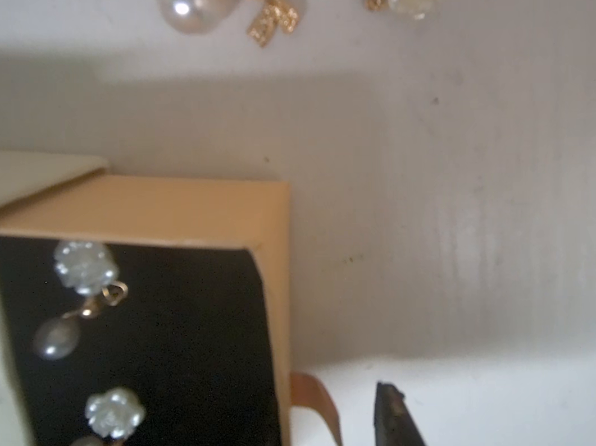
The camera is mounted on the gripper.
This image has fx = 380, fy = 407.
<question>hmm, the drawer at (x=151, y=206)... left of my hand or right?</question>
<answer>Left</answer>
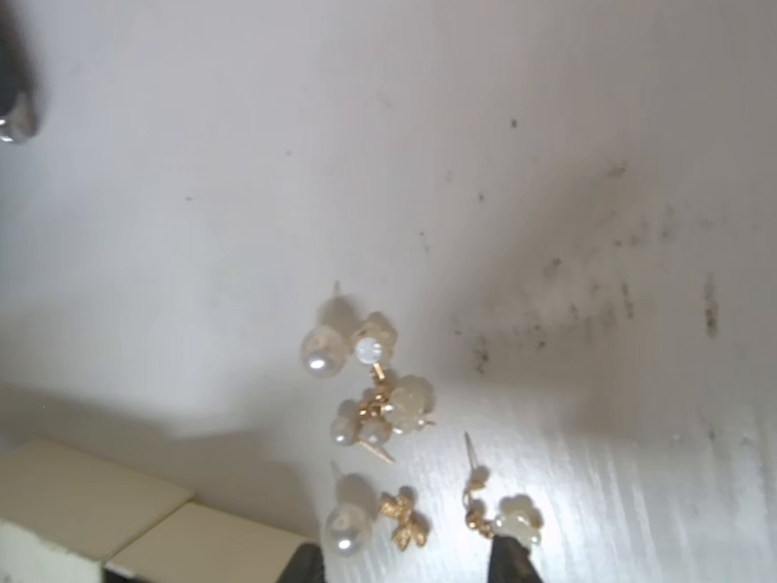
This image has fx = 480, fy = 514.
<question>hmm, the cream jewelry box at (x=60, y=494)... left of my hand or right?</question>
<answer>Left</answer>
